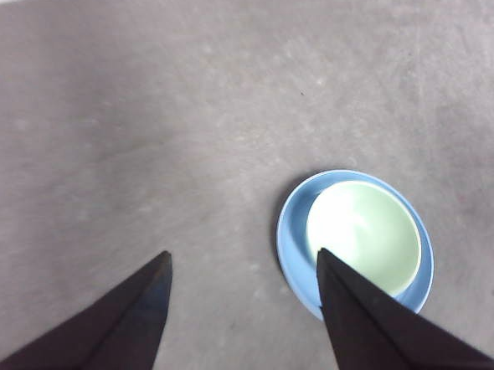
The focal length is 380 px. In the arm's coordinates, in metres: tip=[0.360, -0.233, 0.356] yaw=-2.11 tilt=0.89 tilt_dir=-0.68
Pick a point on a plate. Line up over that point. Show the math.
Plate: pixel (295, 233)
Spot straight below the gripper: (197, 349)
Offset right in the picture ≈ 0.112 m
Offset up in the picture ≈ 0.129 m
Picture right, in the arm's axes = (cos(yaw), sin(yaw)) = (cos(-2.11), sin(-2.11)) = (-0.513, -0.858)
Picture up, in the arm's axes = (-sin(yaw), cos(yaw)) = (0.858, -0.513)
Move = offset right × picture right + offset up × picture up = 0.112 × (-0.513, -0.858) + 0.129 × (0.858, -0.513) = (0.053, -0.162) m
Target = tip + move = (0.360, -0.233) + (0.053, -0.162) = (0.413, -0.395) m
Distance to move = √(0.053² + (-0.162)²) = 0.170 m
Lined up already (within 0.02 m)? 0.170 ≥ 0.02, so no
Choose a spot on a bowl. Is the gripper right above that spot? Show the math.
Bowl: pixel (364, 235)
Spot straight below the gripper: (197, 349)
Offset right in the picture ≈ 0.206 m
Offset up in the picture ≈ 0.134 m
Picture right, in the arm's axes = (cos(yaw), sin(yaw)) = (cos(-2.11), sin(-2.11)) = (-0.513, -0.858)
Picture up, in the arm's axes = (-sin(yaw), cos(yaw)) = (0.858, -0.513)
Move = offset right × picture right + offset up × picture up = 0.206 × (-0.513, -0.858) + 0.134 × (0.858, -0.513) = (0.009, -0.245) m
Target = tip + move = (0.360, -0.233) + (0.009, -0.245) = (0.369, -0.478) m
Distance to move = √(0.009² + (-0.245)²) = 0.245 m
Lined up (within 0.02 m)? 0.245 ≥ 0.02, so no
